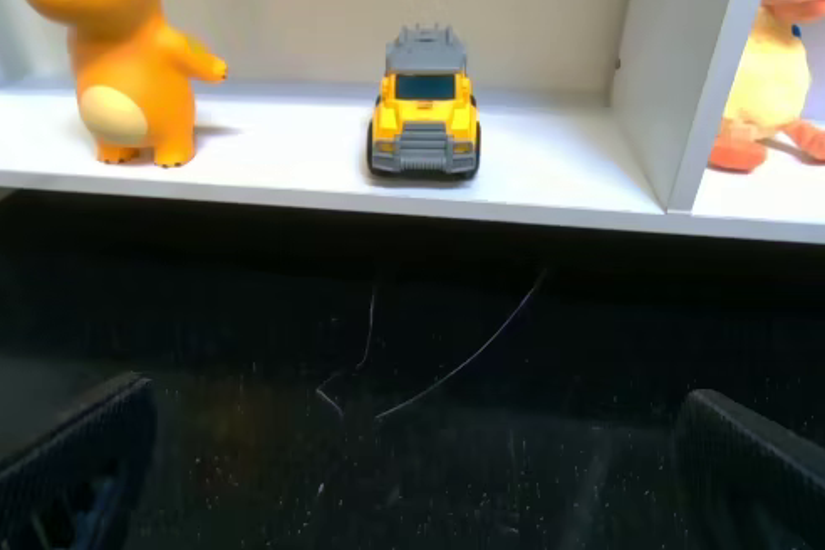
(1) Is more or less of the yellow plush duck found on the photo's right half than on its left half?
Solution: more
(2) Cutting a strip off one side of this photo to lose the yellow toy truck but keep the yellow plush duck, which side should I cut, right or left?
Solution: left
